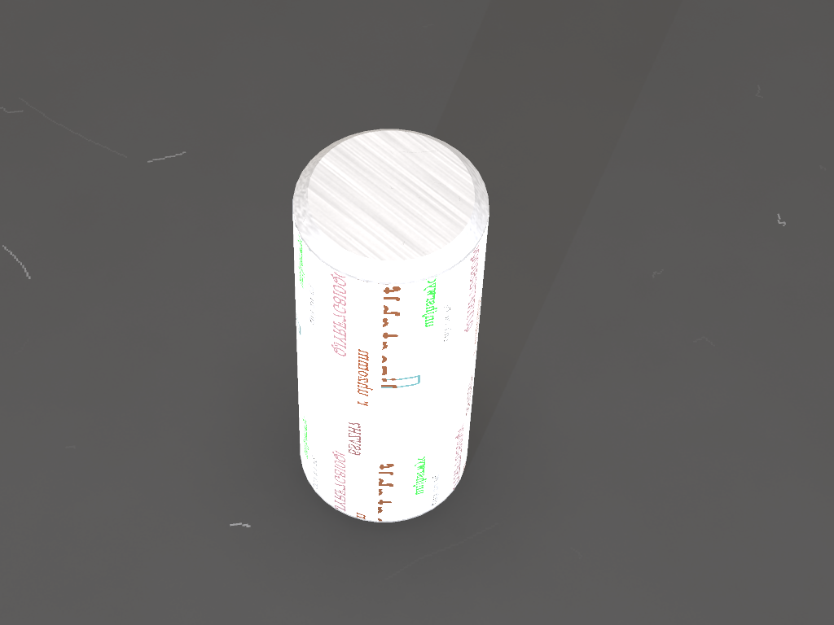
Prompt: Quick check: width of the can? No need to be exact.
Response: 5 centimeters

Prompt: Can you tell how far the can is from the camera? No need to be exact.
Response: 57 centimeters

